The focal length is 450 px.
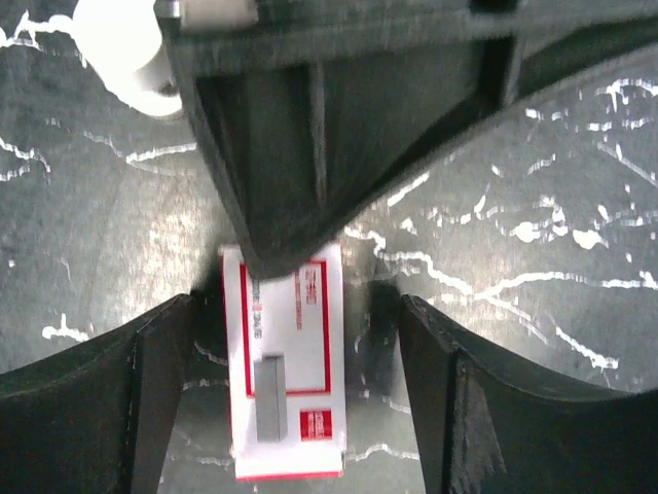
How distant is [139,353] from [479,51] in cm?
9.7

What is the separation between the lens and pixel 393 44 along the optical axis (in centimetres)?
7.2

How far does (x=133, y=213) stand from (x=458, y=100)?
109 millimetres

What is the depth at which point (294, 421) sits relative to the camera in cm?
14.8

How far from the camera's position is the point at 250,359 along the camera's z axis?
146mm

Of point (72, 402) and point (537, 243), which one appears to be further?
point (537, 243)

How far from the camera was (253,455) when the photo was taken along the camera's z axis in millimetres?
149

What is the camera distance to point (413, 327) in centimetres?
12.6

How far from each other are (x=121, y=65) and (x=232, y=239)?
0.063 meters

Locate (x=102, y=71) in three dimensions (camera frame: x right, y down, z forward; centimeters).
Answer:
(-5.7, -4.4, 11.0)

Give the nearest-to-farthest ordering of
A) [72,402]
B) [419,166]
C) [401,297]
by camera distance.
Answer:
[72,402]
[419,166]
[401,297]

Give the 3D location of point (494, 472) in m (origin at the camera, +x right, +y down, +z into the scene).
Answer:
(0.027, 0.037, 0.073)

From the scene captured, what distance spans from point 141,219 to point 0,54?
0.230ft

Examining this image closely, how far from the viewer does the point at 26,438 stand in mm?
61

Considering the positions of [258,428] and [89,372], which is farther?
[258,428]

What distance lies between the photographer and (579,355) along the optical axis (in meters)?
0.162

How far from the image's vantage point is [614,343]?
0.162m
